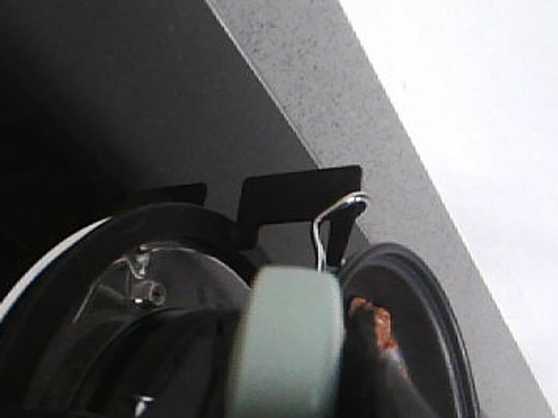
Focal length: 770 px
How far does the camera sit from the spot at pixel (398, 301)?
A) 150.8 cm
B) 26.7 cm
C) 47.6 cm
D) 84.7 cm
B
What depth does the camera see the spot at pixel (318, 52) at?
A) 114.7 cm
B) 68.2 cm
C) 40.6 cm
C
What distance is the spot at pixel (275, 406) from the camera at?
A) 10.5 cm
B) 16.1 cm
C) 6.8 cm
A
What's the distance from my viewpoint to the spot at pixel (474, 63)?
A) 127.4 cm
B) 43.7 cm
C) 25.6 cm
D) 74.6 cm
B
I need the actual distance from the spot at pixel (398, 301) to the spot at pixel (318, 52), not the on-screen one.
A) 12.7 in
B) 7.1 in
B
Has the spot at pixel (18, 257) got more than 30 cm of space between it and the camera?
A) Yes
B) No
B
